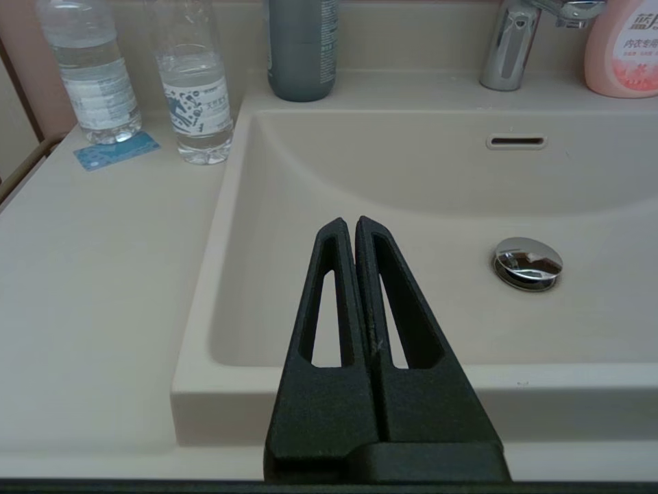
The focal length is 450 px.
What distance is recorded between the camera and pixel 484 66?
0.510m

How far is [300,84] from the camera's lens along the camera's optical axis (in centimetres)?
46.2

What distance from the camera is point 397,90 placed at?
1.658ft

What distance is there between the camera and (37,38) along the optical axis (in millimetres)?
502

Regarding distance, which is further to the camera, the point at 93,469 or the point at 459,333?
the point at 459,333

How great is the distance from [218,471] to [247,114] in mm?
336

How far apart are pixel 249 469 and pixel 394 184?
344 mm

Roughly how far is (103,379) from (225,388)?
0.119 meters

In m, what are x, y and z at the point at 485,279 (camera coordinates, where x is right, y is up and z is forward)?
(0.157, -0.033, 0.452)

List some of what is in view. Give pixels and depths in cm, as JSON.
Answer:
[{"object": "basin", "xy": [421, 186], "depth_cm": 50.2}, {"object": "chrome drain plug", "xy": [527, 263], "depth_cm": 45.5}]

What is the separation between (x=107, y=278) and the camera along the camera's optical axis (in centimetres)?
34.3

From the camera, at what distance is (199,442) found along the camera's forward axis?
0.799ft

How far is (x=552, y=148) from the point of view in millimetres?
492

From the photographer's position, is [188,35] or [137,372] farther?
[188,35]

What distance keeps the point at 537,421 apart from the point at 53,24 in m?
0.520

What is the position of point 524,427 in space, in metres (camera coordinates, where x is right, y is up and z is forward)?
(0.107, -0.100, 0.246)

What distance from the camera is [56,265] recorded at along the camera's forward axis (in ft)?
1.153

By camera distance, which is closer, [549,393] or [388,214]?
[549,393]
